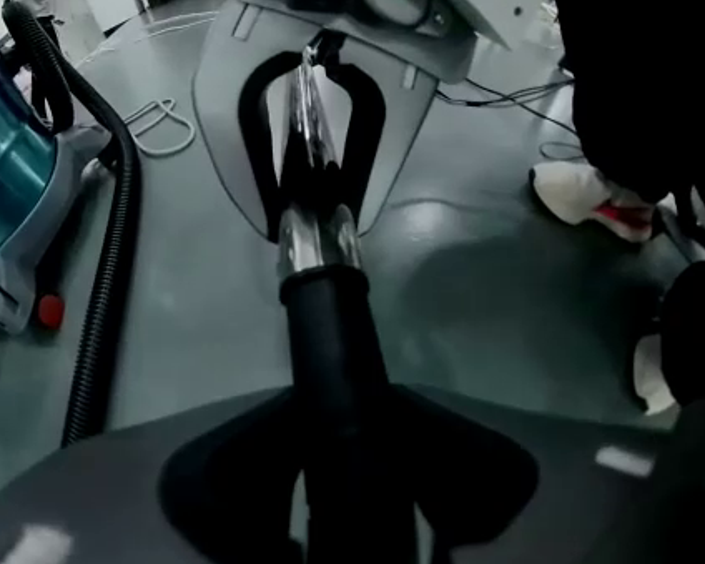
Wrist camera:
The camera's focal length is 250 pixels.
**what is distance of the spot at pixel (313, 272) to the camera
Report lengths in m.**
It's about 0.104 m away.

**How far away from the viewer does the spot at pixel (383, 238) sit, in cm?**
Approximately 28.4 cm.

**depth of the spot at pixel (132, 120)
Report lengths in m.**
It's about 0.381 m away.

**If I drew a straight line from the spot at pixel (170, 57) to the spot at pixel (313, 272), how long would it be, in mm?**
That's roughly 1034 mm.

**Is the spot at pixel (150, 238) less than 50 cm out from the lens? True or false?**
true

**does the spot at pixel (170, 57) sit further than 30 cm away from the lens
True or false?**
true

